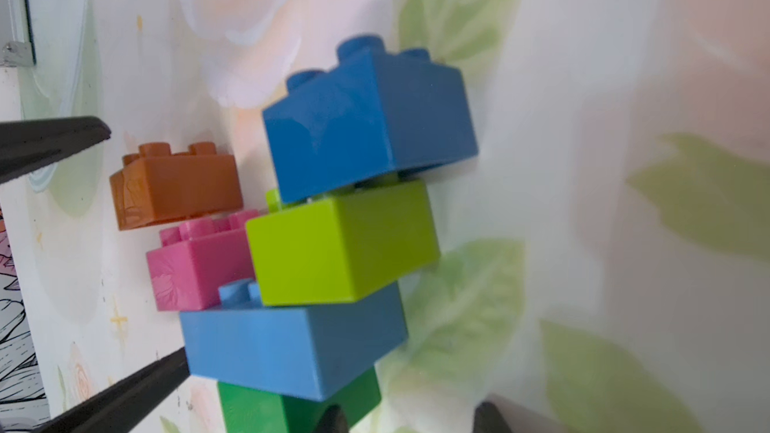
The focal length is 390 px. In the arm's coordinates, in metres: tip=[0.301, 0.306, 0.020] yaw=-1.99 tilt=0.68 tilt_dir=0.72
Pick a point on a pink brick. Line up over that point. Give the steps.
Pink brick: pixel (201, 259)
Where the gripper would land: (441, 387)
Error right in the image ≈ -0.072 m
Error up in the image ≈ 0.027 m
Image right, in the arm's axes = (cos(yaw), sin(yaw)) = (cos(-1.99), sin(-1.99)) = (-0.407, -0.913)
Image up, in the arm's axes = (-sin(yaw), cos(yaw)) = (0.913, -0.407)
Move = error right × image right + error up × image up = -0.072 × (-0.407, -0.913) + 0.027 × (0.913, -0.407) = (0.054, 0.055) m
Goal = tip + move = (0.301, 0.306) + (0.054, 0.055) = (0.355, 0.361) m
Length of the move = √(0.054² + 0.055²) = 0.077 m
Lined up to begin with (within 0.02 m)? 0.077 ≥ 0.02, so no
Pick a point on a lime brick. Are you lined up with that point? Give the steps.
Lime brick: pixel (336, 246)
Where the gripper would land: (441, 387)
Error right in the image ≈ -0.009 m
Error up in the image ≈ 0.043 m
Image right, in the arm's axes = (cos(yaw), sin(yaw)) = (cos(-1.99), sin(-1.99)) = (-0.407, -0.913)
Image up, in the arm's axes = (-sin(yaw), cos(yaw)) = (0.913, -0.407)
Move = error right × image right + error up × image up = -0.009 × (-0.407, -0.913) + 0.043 × (0.913, -0.407) = (0.043, -0.009) m
Goal = tip + move = (0.301, 0.306) + (0.043, -0.009) = (0.344, 0.297) m
Length of the move = √(0.043² + (-0.009)²) = 0.044 m
Lined up (within 0.02 m)? 0.044 ≥ 0.02, so no
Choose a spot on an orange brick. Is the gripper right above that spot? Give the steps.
Orange brick: pixel (167, 186)
Where the gripper would land: (441, 387)
Error right in the image ≈ -0.090 m
Error up in the image ≈ 0.047 m
Image right, in the arm's axes = (cos(yaw), sin(yaw)) = (cos(-1.99), sin(-1.99)) = (-0.407, -0.913)
Image up, in the arm's axes = (-sin(yaw), cos(yaw)) = (0.913, -0.407)
Move = error right × image right + error up × image up = -0.090 × (-0.407, -0.913) + 0.047 × (0.913, -0.407) = (0.080, 0.063) m
Goal = tip + move = (0.301, 0.306) + (0.080, 0.063) = (0.381, 0.369) m
Length of the move = √(0.080² + 0.063²) = 0.102 m
Lined up (within 0.02 m)? 0.102 ≥ 0.02, so no
